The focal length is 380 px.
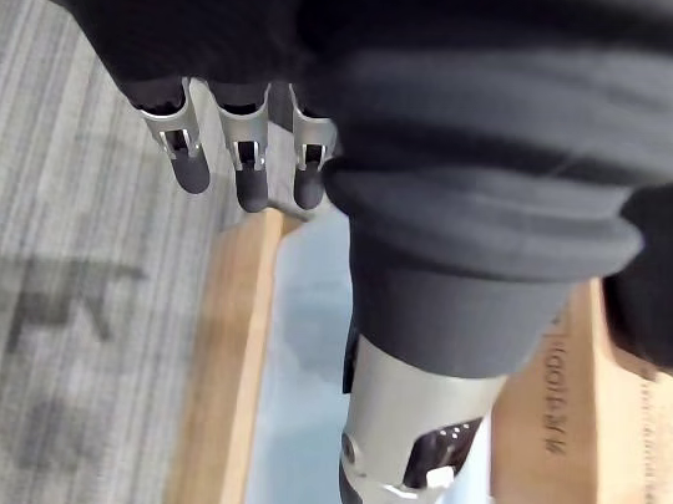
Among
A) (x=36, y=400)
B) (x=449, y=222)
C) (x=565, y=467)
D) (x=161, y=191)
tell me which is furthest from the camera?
(x=161, y=191)

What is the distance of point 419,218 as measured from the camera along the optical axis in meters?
0.063

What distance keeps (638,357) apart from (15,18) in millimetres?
787

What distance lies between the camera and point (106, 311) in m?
0.528

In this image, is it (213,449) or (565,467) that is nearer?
(565,467)

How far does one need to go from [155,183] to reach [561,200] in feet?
2.086

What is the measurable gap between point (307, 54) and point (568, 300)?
0.240 m

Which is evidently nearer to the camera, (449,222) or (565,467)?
(449,222)

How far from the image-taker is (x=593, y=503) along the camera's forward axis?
0.206m

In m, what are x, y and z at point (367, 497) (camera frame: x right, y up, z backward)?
(0.008, -0.068, -0.104)

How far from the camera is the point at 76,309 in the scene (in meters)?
0.505

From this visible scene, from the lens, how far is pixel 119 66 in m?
0.088

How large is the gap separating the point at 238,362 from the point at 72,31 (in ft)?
1.801

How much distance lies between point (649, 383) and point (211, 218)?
60.0 centimetres

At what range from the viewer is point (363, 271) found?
79mm

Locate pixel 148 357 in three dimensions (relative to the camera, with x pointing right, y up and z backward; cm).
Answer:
(-28.2, -15.9, -55.4)

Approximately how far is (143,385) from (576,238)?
0.612 metres

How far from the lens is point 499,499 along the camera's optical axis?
0.228m

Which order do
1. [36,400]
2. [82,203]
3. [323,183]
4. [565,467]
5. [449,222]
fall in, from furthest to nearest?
[82,203]
[36,400]
[565,467]
[323,183]
[449,222]

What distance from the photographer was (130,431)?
52.5 cm

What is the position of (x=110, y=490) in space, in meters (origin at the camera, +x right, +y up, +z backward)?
(-0.307, -0.324, -0.498)

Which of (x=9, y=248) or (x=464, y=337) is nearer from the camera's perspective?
(x=464, y=337)

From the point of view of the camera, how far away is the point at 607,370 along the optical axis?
0.224 m
